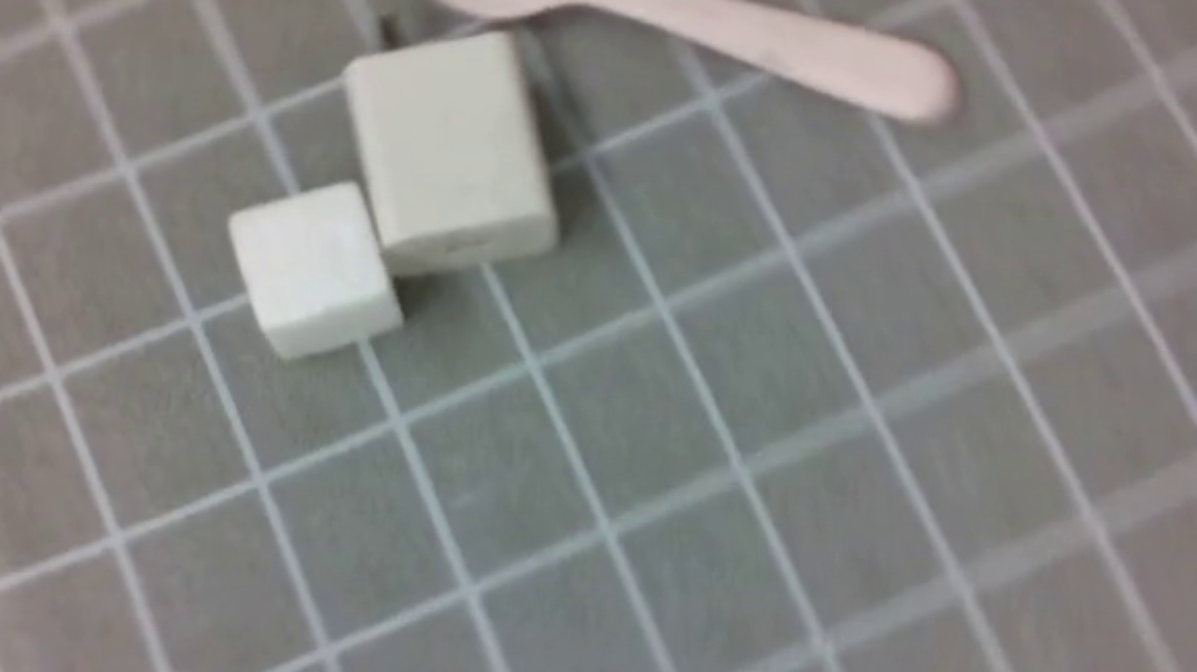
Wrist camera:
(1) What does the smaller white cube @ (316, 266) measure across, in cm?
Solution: 3.5
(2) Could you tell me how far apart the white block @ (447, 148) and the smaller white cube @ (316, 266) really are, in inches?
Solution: 1.8
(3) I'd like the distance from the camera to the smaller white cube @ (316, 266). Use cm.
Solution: 32.4
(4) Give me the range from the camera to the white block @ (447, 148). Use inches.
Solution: 13.0
